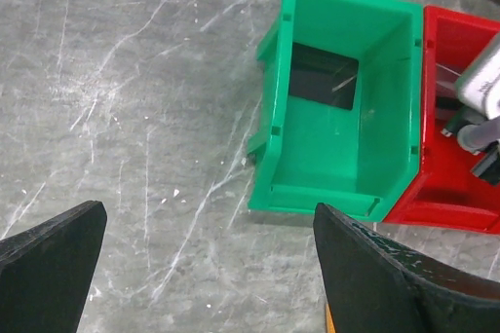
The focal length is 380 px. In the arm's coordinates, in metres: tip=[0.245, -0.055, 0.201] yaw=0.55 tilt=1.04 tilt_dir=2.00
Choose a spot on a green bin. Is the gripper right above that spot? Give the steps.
Green bin: pixel (390, 100)
Where the gripper would land: (186, 221)
Offset right in the picture ≈ 0.167 m
Offset up in the picture ≈ 0.102 m
Picture right, in the arm's axes = (cos(yaw), sin(yaw)) = (cos(0.55), sin(0.55)) = (0.853, 0.523)
Picture up, in the arm's axes = (-sin(yaw), cos(yaw)) = (-0.523, 0.853)
Move = offset right × picture right + offset up × picture up = 0.167 × (0.853, 0.523) + 0.102 × (-0.523, 0.853) = (0.089, 0.174) m
Target = tip + move = (0.245, -0.055) + (0.089, 0.174) = (0.334, 0.119) m
Distance to move = √(0.089² + 0.174²) = 0.195 m
Lined up (within 0.02 m)? 0.195 ≥ 0.02, so no
